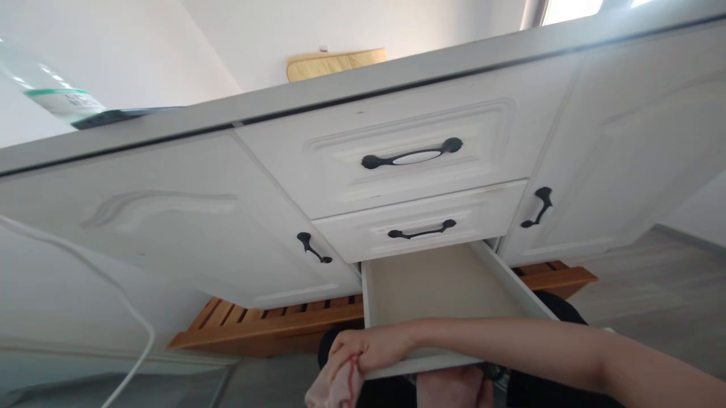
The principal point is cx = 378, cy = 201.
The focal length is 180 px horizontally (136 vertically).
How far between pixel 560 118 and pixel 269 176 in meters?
0.405

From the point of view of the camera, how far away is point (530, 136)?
0.247 meters

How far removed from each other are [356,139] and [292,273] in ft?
1.551

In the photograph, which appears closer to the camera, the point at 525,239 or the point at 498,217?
the point at 498,217

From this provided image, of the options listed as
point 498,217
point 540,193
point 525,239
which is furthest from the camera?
point 525,239

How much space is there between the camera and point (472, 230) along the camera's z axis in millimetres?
399

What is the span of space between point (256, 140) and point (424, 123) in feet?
0.664

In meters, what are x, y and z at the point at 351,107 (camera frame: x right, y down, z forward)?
(-0.029, -0.136, 0.192)

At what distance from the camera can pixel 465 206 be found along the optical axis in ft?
1.111

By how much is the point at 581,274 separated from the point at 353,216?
74.5 cm

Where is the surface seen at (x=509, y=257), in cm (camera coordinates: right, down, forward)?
(37.2, 21.3, 49.9)

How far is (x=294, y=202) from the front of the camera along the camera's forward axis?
0.287 meters

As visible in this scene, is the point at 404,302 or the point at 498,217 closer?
the point at 498,217

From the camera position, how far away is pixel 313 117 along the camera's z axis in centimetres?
19.6

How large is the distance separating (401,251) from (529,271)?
1.695 feet

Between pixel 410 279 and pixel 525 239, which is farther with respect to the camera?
pixel 410 279

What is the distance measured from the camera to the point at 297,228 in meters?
0.340

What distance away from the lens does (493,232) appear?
415mm

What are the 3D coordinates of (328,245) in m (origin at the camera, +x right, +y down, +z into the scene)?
(-0.106, 0.127, 0.378)

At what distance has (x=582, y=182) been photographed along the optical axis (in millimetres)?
322

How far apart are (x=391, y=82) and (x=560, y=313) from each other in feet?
2.871

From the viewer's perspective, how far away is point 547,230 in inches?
16.85

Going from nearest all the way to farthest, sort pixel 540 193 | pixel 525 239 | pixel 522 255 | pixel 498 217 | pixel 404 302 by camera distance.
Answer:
1. pixel 540 193
2. pixel 498 217
3. pixel 525 239
4. pixel 522 255
5. pixel 404 302
